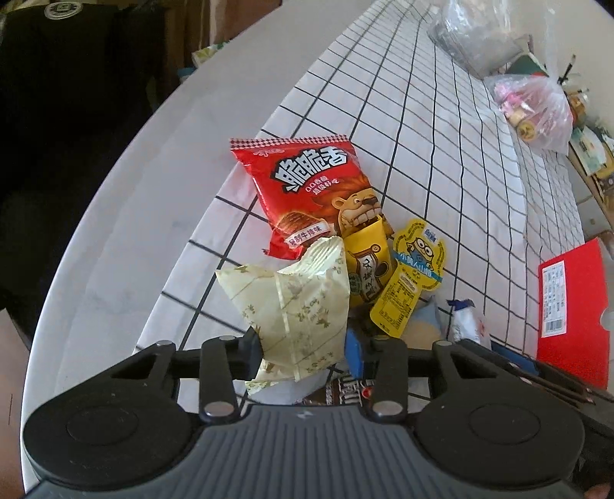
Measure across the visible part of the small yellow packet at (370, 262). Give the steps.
Actual span ≈ 4.7 cm
Endpoints: (367, 226), (374, 299)
Span in pixels = √((374 - 367)² + (299 - 226)²) = 73 px
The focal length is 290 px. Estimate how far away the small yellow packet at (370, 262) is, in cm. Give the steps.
Depth = focal length × actual span / span in pixels = 290 × 4.7 / 73 = 18.7 cm
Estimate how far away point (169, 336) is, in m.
0.155
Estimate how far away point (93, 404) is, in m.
0.049
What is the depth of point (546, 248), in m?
0.329
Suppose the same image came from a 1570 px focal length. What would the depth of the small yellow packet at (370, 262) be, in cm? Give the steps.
Depth = focal length × actual span / span in pixels = 1570 × 4.7 / 73 = 101.1 cm
